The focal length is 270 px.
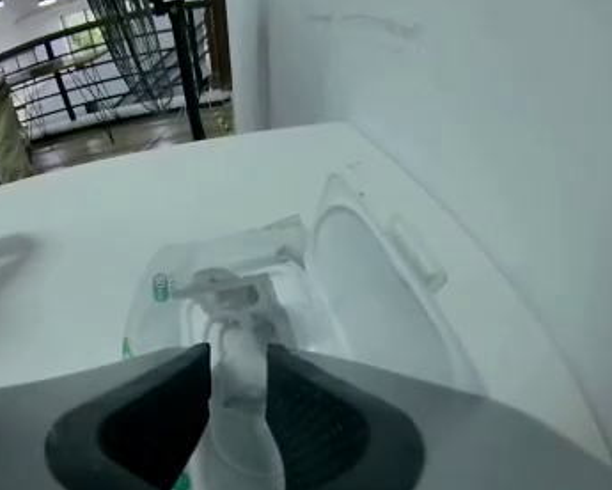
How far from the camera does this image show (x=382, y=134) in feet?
1.020

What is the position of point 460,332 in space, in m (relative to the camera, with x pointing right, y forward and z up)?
(0.103, 0.172, -0.058)

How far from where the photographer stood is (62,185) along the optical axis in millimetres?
232

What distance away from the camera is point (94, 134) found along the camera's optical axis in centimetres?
191.4

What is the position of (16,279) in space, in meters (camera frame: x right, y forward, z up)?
(-0.242, 0.149, -0.039)

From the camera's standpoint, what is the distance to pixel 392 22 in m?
0.230

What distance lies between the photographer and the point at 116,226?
20.2 cm

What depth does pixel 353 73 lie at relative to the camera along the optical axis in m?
0.324

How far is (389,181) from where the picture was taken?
27.3cm

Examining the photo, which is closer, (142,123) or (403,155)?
(403,155)

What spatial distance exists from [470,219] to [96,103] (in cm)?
311.1

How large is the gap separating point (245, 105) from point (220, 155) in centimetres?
92.1

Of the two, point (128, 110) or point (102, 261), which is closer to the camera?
point (102, 261)

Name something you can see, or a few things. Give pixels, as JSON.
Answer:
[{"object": "white wet wipe", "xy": [235, 439]}]

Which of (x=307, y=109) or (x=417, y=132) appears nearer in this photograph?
(x=417, y=132)

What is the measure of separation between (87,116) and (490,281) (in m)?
3.118

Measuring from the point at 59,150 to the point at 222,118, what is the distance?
1616mm

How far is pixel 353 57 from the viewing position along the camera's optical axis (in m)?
0.311
